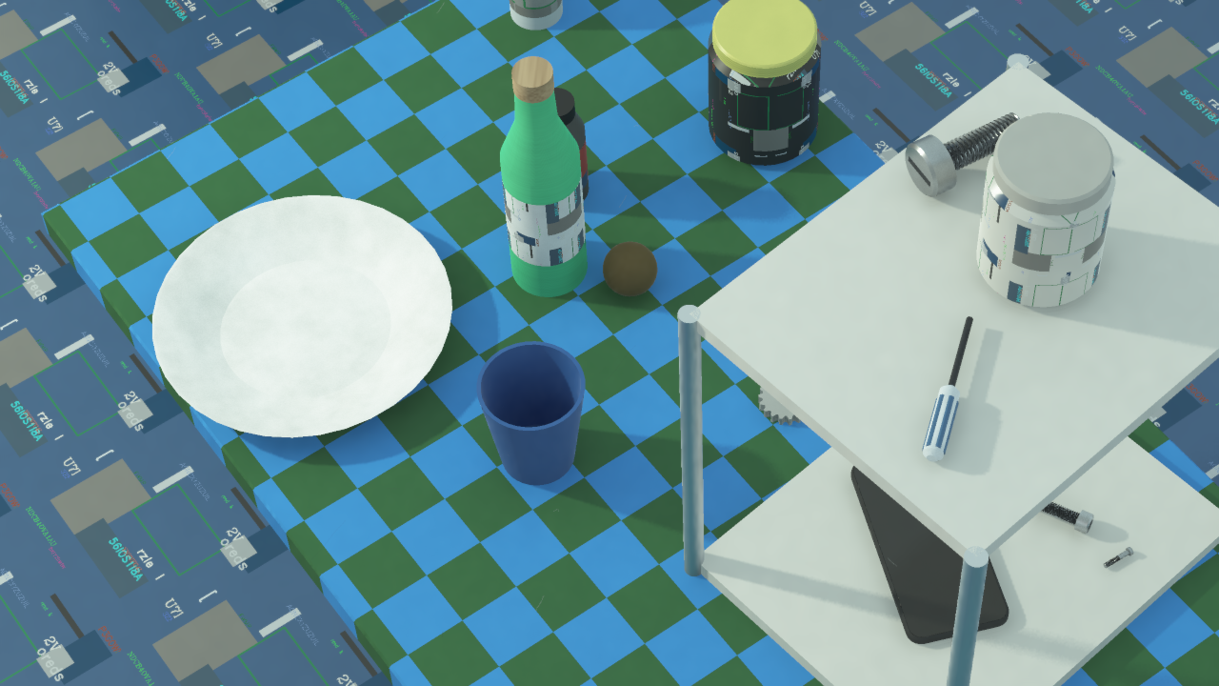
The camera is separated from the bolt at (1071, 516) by 6.3 feet.
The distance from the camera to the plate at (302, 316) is 6.9 feet.
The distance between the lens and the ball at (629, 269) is 6.8 feet.
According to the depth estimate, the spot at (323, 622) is 8.8 feet from the camera.
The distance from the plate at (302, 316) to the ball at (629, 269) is 0.9 feet.
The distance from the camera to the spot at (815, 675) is 6.2 feet.
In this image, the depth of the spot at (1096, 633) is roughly 6.2 feet.
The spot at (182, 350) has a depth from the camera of 6.8 feet.
